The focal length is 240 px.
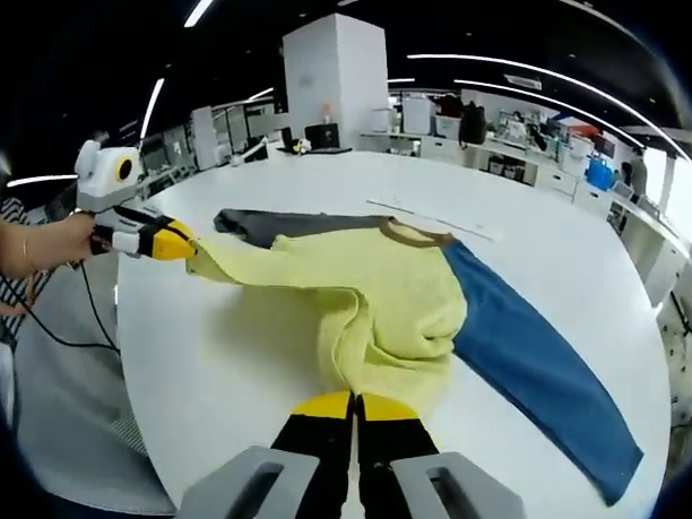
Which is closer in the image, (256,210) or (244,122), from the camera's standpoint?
(256,210)

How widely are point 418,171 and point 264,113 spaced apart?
5.882 m

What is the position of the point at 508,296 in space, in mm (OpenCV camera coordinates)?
(208, 44, 255)

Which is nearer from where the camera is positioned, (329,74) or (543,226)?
(543,226)

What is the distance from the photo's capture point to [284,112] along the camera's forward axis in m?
3.164

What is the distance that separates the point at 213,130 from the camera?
4796 millimetres

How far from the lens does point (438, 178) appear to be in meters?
0.700

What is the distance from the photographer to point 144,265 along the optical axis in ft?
1.385

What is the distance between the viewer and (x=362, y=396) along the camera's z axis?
0.099 metres

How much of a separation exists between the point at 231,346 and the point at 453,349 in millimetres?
229

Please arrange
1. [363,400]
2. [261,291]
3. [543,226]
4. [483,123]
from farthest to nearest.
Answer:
[483,123] > [543,226] > [261,291] > [363,400]

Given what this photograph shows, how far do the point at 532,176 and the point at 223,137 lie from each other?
22.912 feet

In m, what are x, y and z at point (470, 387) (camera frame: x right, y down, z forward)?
(0.106, 0.106, 0.162)

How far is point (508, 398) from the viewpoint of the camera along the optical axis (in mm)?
146

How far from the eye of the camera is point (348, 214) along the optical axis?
49.1 cm

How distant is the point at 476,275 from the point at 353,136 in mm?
2896

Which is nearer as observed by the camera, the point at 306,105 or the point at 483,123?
the point at 483,123

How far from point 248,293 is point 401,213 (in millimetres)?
336

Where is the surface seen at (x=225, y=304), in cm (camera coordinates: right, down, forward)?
(-15.6, 5.6, 27.9)

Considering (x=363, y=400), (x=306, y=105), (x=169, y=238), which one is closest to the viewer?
(x=363, y=400)

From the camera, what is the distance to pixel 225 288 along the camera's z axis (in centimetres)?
30.5

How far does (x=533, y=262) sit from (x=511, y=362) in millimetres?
224

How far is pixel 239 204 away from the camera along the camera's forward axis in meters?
0.636
